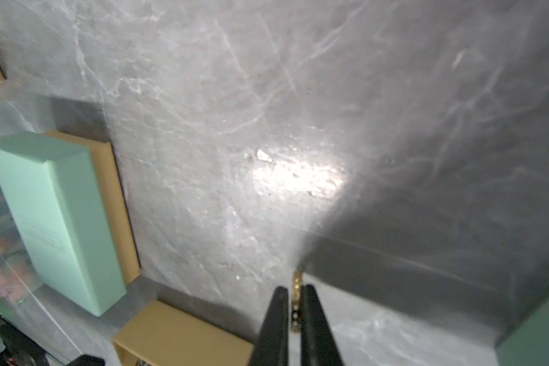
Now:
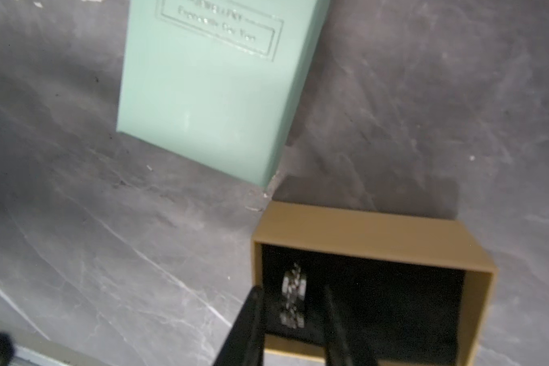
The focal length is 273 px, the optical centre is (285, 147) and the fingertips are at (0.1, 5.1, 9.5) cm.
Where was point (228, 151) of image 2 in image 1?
[78, 296]
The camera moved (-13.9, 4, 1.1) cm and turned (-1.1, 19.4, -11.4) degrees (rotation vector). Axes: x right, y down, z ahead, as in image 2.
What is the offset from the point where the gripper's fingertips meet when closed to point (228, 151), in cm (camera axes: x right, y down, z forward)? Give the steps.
Same point in image 1: (78, 296)
Lens distortion: small
Without the rotation = (78, 296) rotated by (1.1, -19.4, 11.4) degrees = (-169, 282)
Disparity in x = -169 - 228 = -397 px
Pixels from centre = -169 - 285 = -454 px
Depth = (focal length × move right - pixels from centre × move ahead) / disparity = (273 × (-13.9) - (-454) × 1.1) / (-397) = (-3794.7 - (-499.4)) / (-397) = -3295.3 / (-397) = 8.3 cm
Right of the camera = (x - centre x) × depth / focal length = (228 - 285) × 8.3 / 273 = -1.7 cm
Down from the camera = (y - centre y) × depth / focal length = (151 - 147) × 8.3 / 273 = 0.1 cm
Offset = (right, down, depth) - fingertips = (-1.7, 0.1, 8.3) - (0.1, 5.1, 9.5) = (-1.8, -5.0, -1.2) cm
If I closed now, would that point be between the fingertips? no
